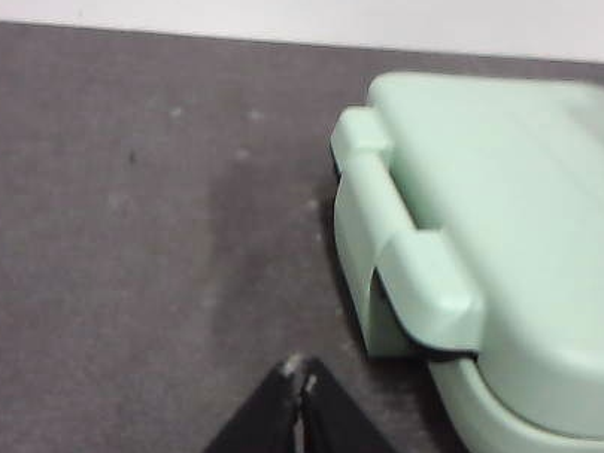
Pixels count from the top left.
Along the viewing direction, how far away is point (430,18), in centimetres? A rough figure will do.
Roughly 72 cm.
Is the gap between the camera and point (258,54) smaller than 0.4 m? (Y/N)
N.
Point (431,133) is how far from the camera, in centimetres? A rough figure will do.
Close to 33 cm.
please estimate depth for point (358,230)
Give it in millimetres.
Somewhere near 312 mm.
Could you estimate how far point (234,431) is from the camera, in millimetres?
Somewhere near 94 mm.
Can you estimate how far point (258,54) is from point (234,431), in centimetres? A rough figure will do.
Roughly 60 cm in a straight line.
